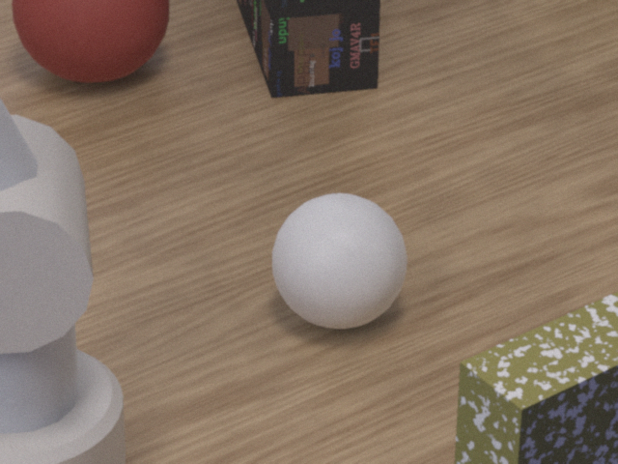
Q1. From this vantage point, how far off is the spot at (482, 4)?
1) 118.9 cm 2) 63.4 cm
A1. 1

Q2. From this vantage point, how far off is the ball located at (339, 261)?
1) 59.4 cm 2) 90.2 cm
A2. 2

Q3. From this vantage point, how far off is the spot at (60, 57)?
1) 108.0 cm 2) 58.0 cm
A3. 1

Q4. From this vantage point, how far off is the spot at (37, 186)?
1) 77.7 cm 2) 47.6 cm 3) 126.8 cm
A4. 1

